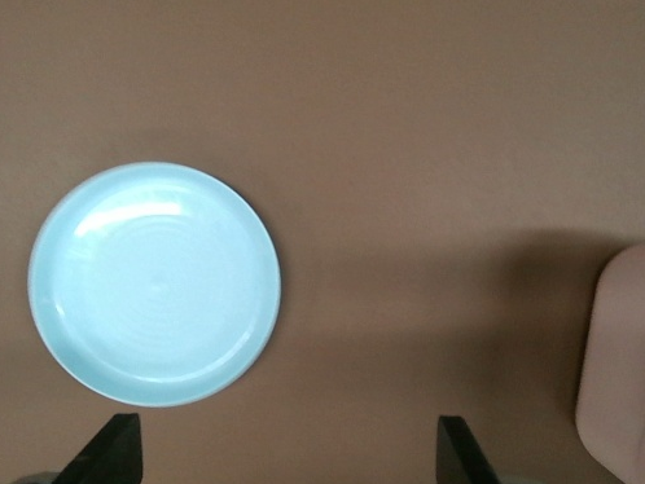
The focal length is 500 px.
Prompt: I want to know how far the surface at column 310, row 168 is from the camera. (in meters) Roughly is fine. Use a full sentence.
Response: The surface at column 310, row 168 sits 0.41 meters from the camera.

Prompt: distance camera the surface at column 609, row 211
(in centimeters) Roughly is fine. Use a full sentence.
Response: The surface at column 609, row 211 is at a depth of 44 centimeters.

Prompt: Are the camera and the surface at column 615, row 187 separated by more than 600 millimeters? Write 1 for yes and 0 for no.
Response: 0

